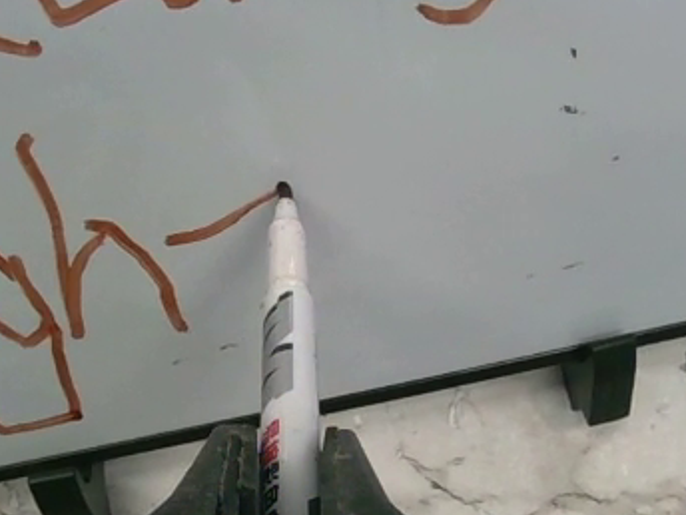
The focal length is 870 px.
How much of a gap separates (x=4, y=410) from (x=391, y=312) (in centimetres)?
10.4

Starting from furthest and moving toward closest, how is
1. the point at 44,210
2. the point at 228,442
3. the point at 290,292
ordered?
the point at 44,210 → the point at 290,292 → the point at 228,442

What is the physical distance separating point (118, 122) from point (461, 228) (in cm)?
8.4

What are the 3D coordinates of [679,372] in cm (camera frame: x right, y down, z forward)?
(10.7, 3.7, 27.5)

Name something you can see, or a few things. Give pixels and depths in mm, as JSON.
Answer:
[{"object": "whiteboard", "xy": [591, 94], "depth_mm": 197}, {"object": "white marker", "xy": [284, 334], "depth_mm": 156}]

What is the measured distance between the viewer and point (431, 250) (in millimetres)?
215

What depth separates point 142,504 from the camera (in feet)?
0.841

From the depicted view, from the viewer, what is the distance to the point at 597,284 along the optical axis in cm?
23.3

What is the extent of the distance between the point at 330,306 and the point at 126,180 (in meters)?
0.061

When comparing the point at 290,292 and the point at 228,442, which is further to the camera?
the point at 290,292

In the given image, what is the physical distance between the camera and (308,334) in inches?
6.20

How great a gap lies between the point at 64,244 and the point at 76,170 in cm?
2.0

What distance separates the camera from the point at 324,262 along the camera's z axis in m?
0.211

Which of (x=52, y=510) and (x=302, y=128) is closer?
(x=302, y=128)

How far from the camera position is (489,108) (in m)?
0.194

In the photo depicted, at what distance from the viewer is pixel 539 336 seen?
24.1cm

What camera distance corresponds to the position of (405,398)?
9.72 inches

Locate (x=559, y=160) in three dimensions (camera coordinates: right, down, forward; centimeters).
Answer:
(5.0, -2.2, 20.6)
